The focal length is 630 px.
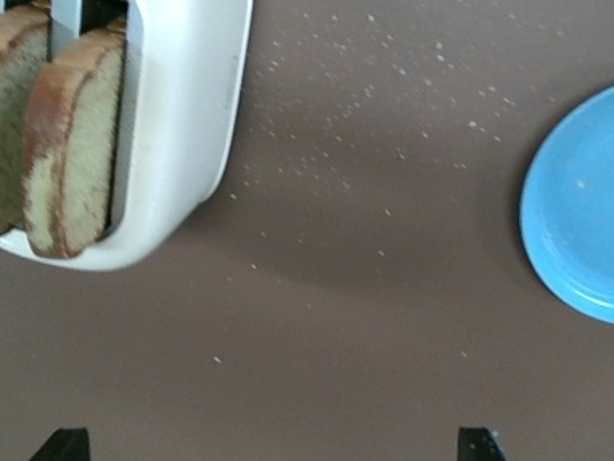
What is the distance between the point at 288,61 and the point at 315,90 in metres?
0.03

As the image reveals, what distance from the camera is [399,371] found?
55.6 centimetres

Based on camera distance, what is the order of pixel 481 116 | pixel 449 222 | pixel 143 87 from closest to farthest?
pixel 143 87 < pixel 481 116 < pixel 449 222

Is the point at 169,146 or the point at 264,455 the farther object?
the point at 264,455

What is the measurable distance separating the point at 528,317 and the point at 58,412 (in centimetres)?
44.8

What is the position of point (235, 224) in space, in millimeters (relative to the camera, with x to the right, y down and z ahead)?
(-60, -6, 523)

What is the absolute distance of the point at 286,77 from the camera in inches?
18.71

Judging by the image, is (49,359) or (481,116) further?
(49,359)

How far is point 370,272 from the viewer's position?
0.53 m

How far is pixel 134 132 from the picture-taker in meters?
0.34

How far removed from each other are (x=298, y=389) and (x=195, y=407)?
0.10 m

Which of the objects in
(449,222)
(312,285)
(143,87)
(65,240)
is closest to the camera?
(65,240)

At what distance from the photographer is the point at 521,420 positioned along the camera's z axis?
22.06 inches

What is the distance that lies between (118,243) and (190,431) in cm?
30.6

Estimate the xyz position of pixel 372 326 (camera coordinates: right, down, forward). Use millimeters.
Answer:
(56, 83, 543)

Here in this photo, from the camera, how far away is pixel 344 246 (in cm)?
52.0

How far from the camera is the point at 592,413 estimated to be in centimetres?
55.0

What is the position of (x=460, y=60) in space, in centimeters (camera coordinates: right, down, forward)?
(11.4, -12.7, 45.7)

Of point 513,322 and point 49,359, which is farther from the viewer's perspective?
point 49,359

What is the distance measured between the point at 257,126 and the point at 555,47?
0.756 feet

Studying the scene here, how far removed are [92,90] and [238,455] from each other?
0.42 meters

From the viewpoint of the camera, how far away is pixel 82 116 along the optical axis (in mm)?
286

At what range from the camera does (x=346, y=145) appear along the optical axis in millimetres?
489
